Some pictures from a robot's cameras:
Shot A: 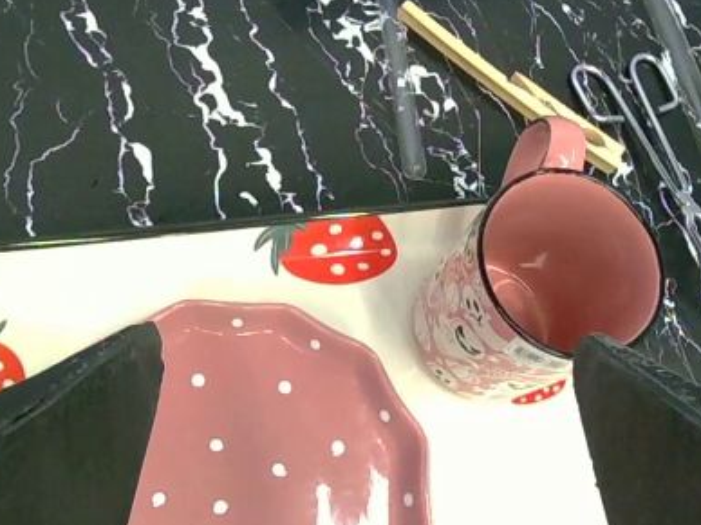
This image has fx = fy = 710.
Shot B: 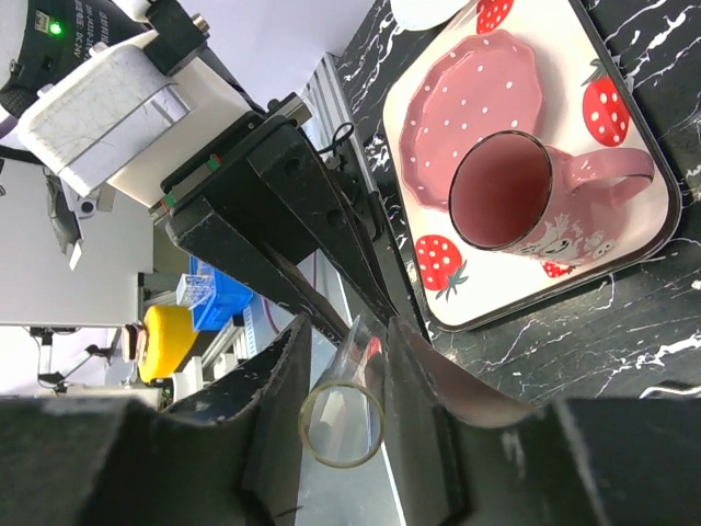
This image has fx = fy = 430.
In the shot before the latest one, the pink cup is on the right.
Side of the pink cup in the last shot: right.
